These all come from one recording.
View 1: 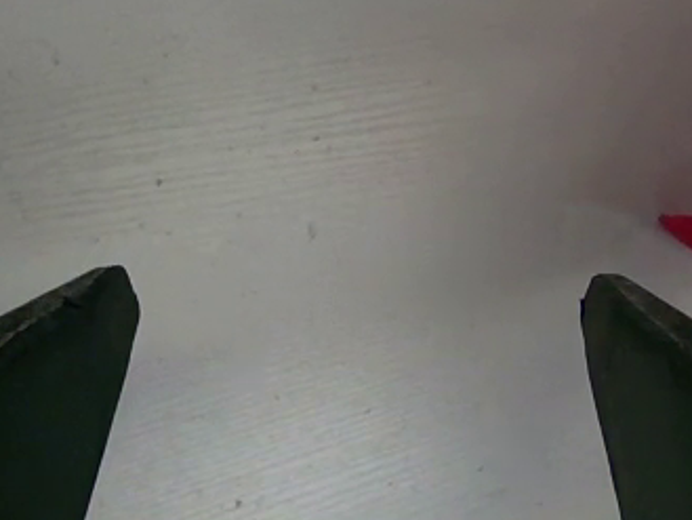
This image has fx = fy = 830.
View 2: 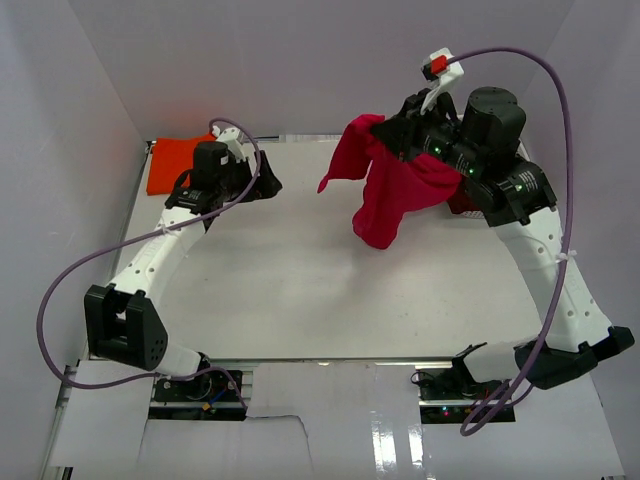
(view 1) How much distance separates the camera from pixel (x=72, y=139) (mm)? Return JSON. {"result_mm": 333}
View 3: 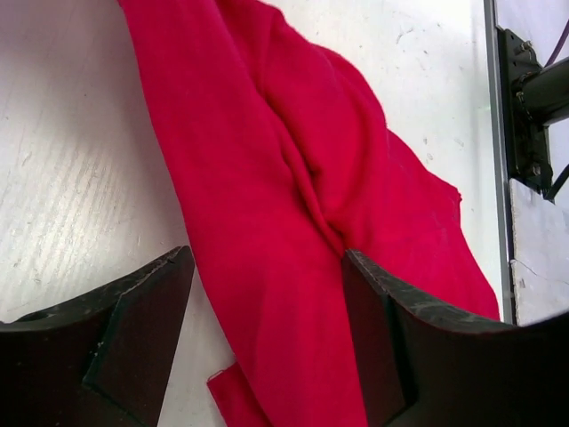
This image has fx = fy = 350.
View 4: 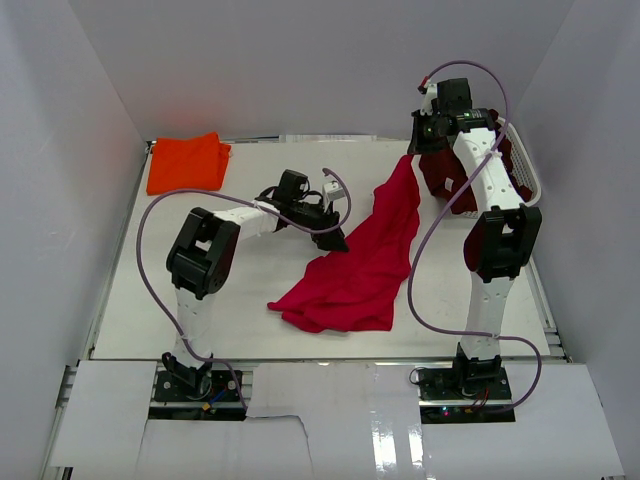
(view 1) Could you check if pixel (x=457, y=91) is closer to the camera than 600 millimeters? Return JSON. {"result": true}
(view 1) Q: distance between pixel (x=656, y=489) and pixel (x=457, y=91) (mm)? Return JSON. {"result_mm": 303}
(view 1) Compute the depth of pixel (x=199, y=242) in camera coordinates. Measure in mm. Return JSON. {"result_mm": 350}
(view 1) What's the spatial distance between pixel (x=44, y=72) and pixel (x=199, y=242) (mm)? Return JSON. {"result_mm": 91}
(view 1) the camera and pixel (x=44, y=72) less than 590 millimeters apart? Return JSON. {"result": true}
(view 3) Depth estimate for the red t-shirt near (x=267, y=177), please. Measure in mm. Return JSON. {"result_mm": 195}
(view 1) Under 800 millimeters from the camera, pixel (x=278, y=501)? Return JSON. {"result": true}
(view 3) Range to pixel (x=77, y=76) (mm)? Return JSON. {"result_mm": 181}
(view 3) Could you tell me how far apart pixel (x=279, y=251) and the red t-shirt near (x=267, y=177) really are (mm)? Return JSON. {"result_mm": 42}
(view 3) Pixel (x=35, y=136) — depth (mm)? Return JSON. {"result_mm": 166}
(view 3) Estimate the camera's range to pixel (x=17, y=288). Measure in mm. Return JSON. {"result_mm": 151}
